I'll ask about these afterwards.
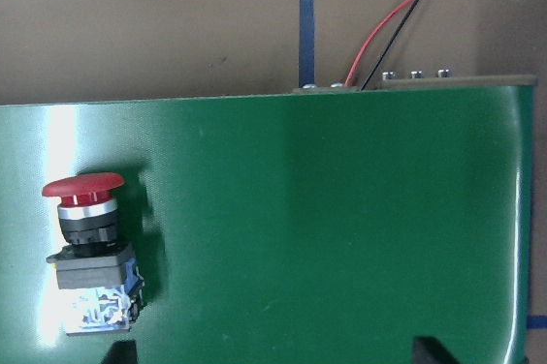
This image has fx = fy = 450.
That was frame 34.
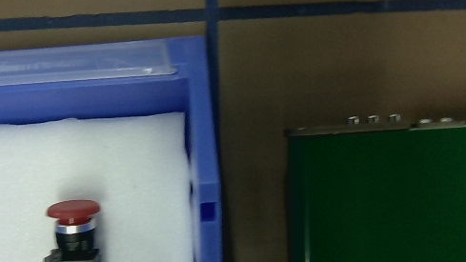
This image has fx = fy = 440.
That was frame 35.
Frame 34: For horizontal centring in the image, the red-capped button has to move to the right.
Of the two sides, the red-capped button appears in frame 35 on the left.
